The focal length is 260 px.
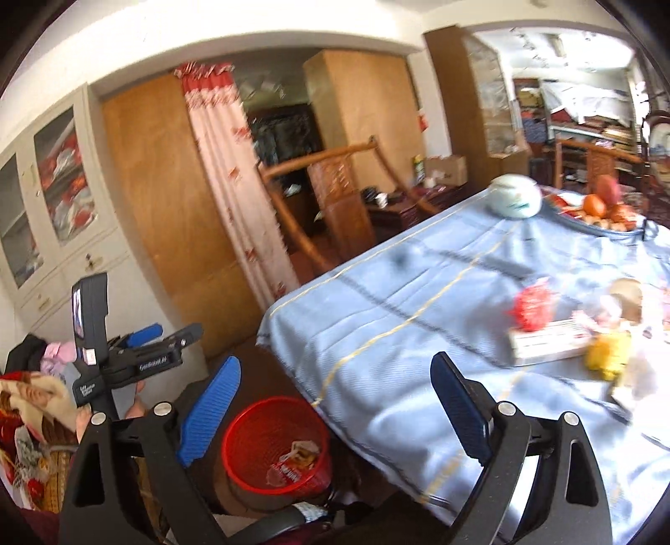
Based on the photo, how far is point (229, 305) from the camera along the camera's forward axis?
5.495ft

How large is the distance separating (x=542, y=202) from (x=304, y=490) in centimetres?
82.9

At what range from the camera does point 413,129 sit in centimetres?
216.2

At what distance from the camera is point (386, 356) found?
0.254m

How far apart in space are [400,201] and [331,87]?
1100 mm

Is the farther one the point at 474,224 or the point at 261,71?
the point at 261,71

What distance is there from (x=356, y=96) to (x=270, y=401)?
86.43 inches

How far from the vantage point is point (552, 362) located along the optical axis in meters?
0.189

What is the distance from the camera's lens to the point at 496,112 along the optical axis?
6.150 ft

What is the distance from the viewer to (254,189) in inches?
60.76

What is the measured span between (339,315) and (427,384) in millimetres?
154

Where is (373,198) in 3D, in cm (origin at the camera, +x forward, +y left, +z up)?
(194.8, -28.9, 69.1)

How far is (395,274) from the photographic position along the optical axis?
0.396 m

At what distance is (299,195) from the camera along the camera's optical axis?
333.8 centimetres

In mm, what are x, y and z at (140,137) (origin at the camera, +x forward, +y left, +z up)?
(982, 1149, 864)

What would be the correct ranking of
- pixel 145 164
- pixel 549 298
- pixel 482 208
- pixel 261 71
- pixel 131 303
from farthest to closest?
pixel 261 71 → pixel 145 164 → pixel 131 303 → pixel 482 208 → pixel 549 298

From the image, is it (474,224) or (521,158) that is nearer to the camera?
(474,224)
